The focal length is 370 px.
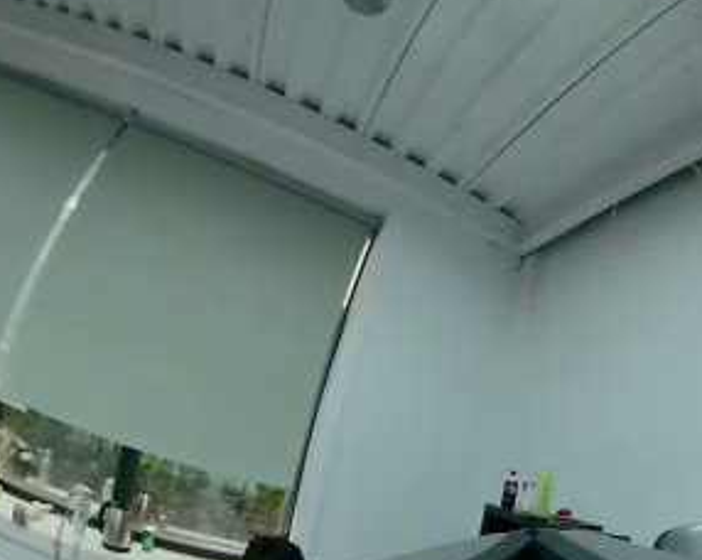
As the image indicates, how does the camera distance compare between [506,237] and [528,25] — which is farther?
[506,237]

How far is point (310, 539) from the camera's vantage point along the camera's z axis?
165.9cm

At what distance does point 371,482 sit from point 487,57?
7.026 ft

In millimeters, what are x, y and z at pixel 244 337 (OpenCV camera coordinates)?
(-575, 292, 2127)

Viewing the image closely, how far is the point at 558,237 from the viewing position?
2.23 meters

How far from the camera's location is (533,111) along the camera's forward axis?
168.0cm

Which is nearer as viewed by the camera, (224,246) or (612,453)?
(612,453)

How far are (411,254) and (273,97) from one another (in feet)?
4.06

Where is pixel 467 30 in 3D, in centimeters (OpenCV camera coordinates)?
(40.8, -112.4, 151.7)

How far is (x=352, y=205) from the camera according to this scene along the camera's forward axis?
2.49 metres

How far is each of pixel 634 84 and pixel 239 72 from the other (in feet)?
7.02

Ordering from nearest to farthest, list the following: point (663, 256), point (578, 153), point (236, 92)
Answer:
point (663, 256) < point (578, 153) < point (236, 92)

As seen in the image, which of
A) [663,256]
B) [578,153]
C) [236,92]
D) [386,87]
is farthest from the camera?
[236,92]

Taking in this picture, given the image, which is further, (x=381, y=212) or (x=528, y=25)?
(x=381, y=212)

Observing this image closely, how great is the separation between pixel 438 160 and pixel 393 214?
432 mm

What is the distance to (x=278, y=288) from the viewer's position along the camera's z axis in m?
2.25

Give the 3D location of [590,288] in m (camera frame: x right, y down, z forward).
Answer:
(1.239, 0.009, 1.705)

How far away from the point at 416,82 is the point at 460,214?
0.85 metres

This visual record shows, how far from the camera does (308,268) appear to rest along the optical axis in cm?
232.1

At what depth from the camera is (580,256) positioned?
1.91 metres

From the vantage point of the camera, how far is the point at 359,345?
2056 millimetres

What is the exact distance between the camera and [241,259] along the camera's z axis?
226.4cm

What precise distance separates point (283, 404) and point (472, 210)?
1629mm
